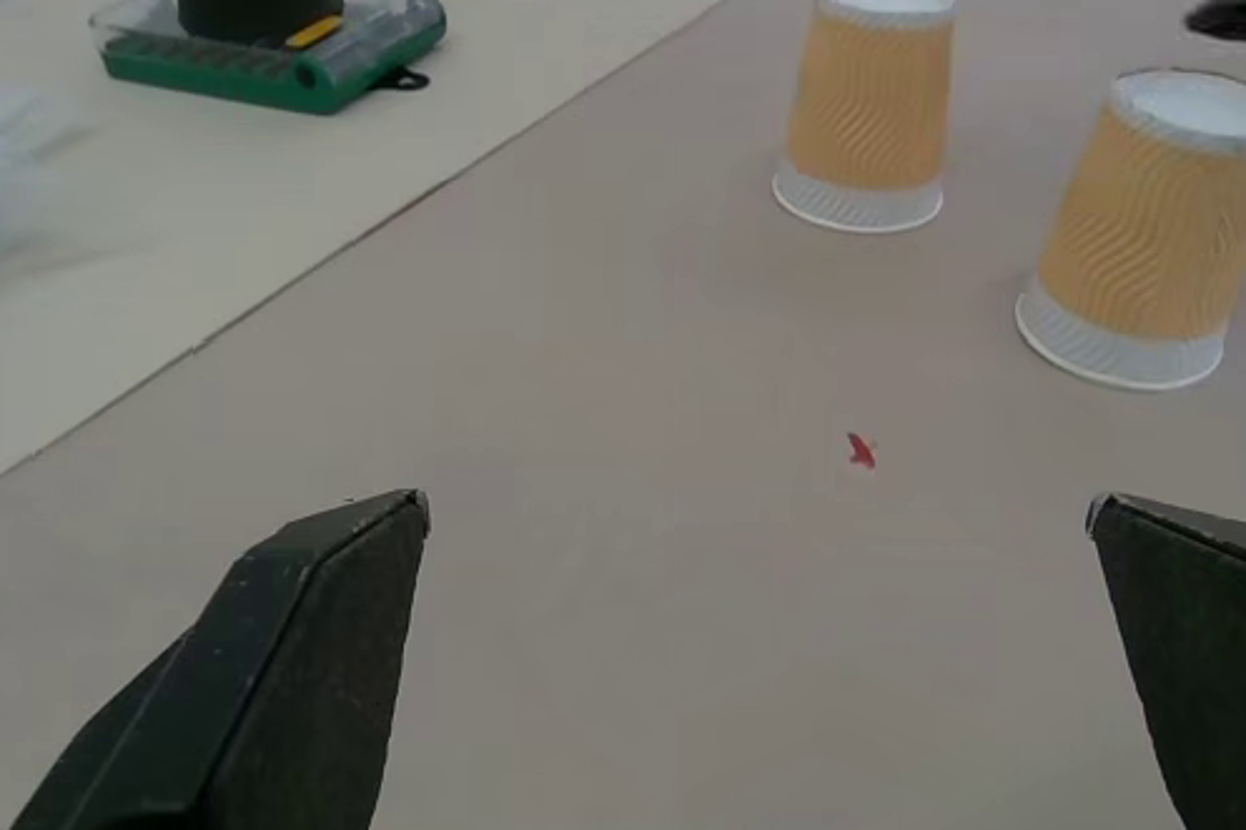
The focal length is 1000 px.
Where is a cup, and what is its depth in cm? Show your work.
Position in the image: (861, 166)
Endpoints: (799, 96), (946, 107)
Size in pixels = √((946 - 799)² + (107 - 96)²) = 147 px
True size ≈ 5.7 cm
Depth = focal length × true size / size in pixels = 1000 × 5.7 / 147 = 38.8 cm
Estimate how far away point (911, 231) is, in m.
0.388
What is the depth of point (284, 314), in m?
0.344
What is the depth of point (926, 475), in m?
0.287
